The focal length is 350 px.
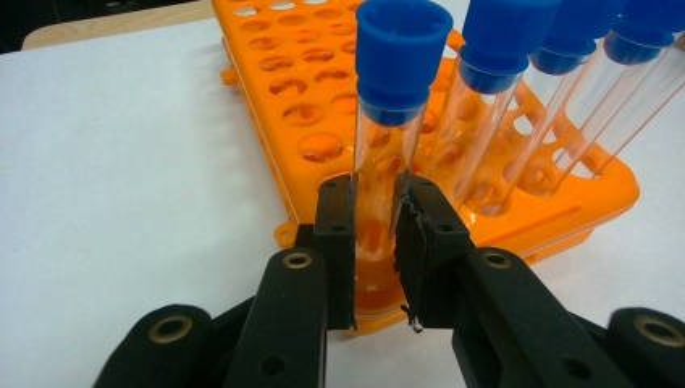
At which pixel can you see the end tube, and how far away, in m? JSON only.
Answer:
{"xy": [386, 138], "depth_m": 0.064}

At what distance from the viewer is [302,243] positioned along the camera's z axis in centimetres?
8.5

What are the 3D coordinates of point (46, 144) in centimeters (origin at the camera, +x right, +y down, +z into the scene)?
(-18.2, -3.1, 21.4)

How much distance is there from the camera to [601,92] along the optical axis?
9.6 cm

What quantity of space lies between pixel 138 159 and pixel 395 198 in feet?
0.60

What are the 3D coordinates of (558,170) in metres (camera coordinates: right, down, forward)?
(0.074, -0.008, 0.120)

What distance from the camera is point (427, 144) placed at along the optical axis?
0.469ft

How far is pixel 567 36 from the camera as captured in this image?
7.5 cm

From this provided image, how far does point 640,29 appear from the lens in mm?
81

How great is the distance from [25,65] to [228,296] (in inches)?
10.58

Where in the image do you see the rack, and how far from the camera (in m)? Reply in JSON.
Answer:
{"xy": [323, 89], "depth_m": 0.167}

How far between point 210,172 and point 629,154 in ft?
0.81

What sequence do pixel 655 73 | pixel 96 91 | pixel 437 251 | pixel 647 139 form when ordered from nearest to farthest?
pixel 437 251
pixel 655 73
pixel 647 139
pixel 96 91

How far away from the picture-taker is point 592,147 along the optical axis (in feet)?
0.40

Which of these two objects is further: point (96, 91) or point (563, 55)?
point (96, 91)

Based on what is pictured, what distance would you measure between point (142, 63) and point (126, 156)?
0.344ft

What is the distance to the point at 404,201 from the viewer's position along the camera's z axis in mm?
90

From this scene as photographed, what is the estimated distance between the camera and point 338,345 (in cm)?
13.9

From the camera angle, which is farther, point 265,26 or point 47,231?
point 265,26
